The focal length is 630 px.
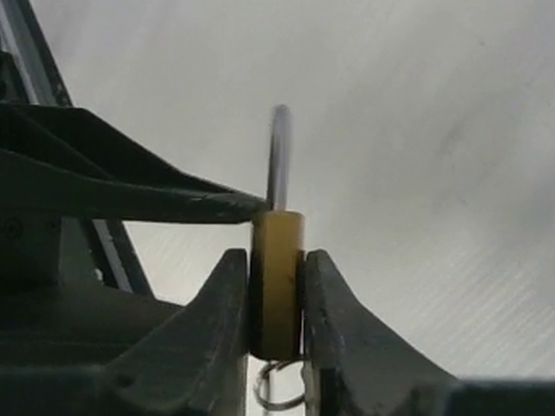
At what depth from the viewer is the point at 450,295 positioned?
0.802ft

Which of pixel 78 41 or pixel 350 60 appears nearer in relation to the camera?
pixel 350 60

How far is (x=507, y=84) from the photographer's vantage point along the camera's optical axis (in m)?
0.233

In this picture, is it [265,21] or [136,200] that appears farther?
[265,21]

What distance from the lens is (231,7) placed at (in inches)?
14.19

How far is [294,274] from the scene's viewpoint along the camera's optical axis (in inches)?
5.23

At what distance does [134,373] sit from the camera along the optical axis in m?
0.077

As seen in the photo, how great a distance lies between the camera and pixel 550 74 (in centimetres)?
22.1

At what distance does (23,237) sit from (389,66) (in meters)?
0.166

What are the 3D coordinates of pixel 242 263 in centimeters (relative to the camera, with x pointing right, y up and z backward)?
(-0.7, -1.2, -13.4)

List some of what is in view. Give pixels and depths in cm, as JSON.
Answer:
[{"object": "brass padlock", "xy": [276, 258], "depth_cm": 13.3}]

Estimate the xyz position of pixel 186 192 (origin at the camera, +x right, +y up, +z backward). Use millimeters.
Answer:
(-22, 4, -156)

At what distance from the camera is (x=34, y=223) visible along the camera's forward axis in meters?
0.194

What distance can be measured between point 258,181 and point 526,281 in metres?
0.152

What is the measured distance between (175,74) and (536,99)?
0.786ft

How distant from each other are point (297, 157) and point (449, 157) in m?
0.085

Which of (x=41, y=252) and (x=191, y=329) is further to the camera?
(x=41, y=252)

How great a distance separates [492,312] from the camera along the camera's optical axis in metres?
0.231
